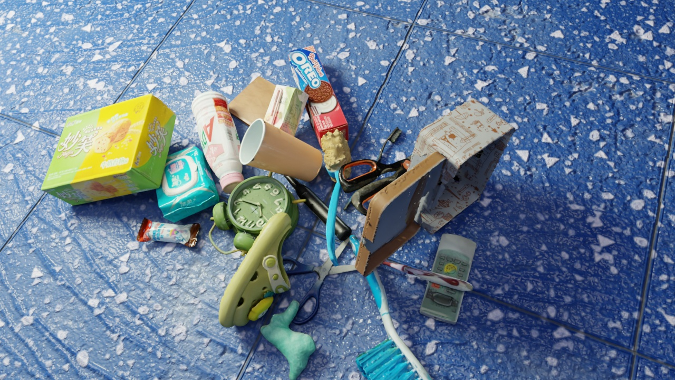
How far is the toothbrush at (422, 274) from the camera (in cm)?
73.2
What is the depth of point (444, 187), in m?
0.65
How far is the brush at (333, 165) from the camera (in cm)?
77.7
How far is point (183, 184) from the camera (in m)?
0.81
